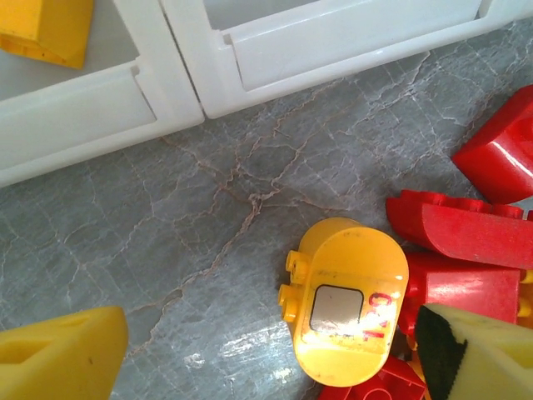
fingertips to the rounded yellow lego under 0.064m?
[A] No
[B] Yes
[B] Yes
